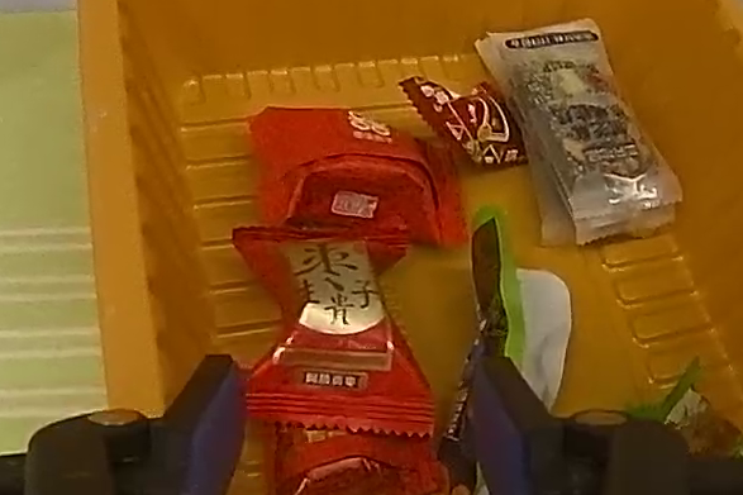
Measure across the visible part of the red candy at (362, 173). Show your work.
True size ≈ 6.4 cm
Opposite edges: (257, 158), (458, 187)
Size in the image = √((458 - 257)² + (187 - 158)²) = 203 px
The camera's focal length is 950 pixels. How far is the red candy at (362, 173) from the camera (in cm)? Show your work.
Distance = focal length × true size / size in the image = 950 × 6.4 / 203 = 30.0 cm
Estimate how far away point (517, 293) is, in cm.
24.7
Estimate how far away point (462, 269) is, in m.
0.293
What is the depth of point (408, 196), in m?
0.286
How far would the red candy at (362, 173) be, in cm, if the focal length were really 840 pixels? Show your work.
Distance = focal length × true size / size in the image = 840 × 6.4 / 203 = 26.5 cm
